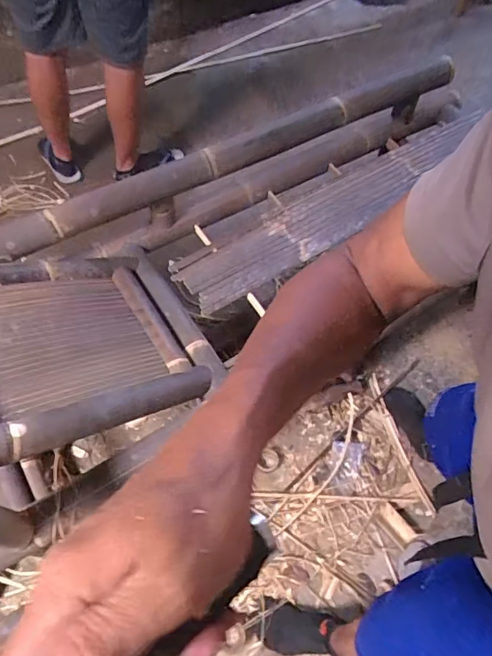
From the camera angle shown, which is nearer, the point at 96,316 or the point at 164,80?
the point at 96,316

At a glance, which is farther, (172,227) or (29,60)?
(29,60)

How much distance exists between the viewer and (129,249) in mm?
1172

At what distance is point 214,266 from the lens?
1.174 meters

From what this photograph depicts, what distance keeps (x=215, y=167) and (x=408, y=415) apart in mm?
882

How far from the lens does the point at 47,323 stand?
942 mm

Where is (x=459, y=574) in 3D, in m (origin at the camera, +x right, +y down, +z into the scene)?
(0.302, 0.350, 0.665)

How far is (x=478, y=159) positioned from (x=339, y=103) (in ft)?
3.482

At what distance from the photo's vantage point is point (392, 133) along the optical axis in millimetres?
1399

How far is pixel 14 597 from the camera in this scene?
1110mm

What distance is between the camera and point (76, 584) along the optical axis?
16.9 centimetres

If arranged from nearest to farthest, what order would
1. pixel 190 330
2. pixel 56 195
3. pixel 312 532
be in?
pixel 190 330
pixel 312 532
pixel 56 195

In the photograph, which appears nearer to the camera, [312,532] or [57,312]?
[57,312]

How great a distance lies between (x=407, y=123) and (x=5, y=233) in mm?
1139

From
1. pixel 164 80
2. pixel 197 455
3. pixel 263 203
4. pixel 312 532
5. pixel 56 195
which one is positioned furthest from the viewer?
pixel 164 80

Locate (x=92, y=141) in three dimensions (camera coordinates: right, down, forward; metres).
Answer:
(-0.623, -0.758, 1.923)

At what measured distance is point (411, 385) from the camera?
1.421 m

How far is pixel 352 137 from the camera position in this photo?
4.361ft

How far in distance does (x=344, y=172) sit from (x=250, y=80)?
97.8 centimetres

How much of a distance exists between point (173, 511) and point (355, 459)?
119.7 centimetres

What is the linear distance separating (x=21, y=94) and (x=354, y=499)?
6.723 ft

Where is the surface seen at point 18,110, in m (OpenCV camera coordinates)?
(-0.847, -0.809, 1.767)

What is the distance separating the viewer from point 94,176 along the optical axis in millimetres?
1719
